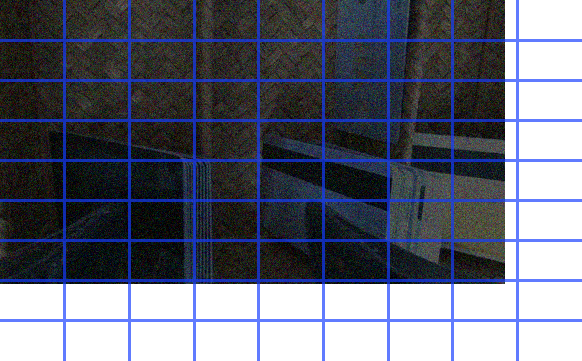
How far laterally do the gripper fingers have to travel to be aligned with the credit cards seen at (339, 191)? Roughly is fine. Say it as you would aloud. Fifty-two millimetres to the right.
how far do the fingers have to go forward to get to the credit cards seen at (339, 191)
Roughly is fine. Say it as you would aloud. Six millimetres.
